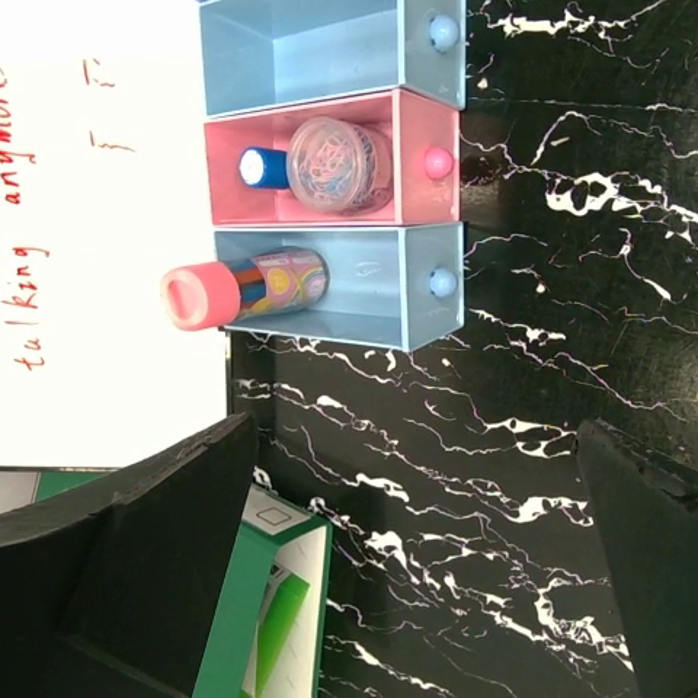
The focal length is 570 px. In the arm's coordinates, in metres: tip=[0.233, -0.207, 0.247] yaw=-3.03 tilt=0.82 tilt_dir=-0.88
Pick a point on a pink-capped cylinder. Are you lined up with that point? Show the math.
Pink-capped cylinder: pixel (213, 294)
Spot straight below the gripper: (613, 320)
Offset right in the picture ≈ -0.217 m
Offset up in the picture ≈ 0.012 m
Picture right, in the arm's axes = (cos(yaw), sin(yaw)) = (cos(-3.03), sin(-3.03)) = (-0.994, -0.111)
Picture up, in the arm's axes = (-sin(yaw), cos(yaw)) = (0.111, -0.994)
Move = offset right × picture right + offset up × picture up = -0.217 × (-0.994, -0.111) + 0.012 × (0.111, -0.994) = (0.217, 0.012) m
Target = tip + move = (0.233, -0.207) + (0.217, 0.012) = (0.450, -0.195) m
Distance to move = √(0.217² + 0.012²) = 0.217 m
Lined up (within 0.02 m)? 0.217 ≥ 0.02, so no
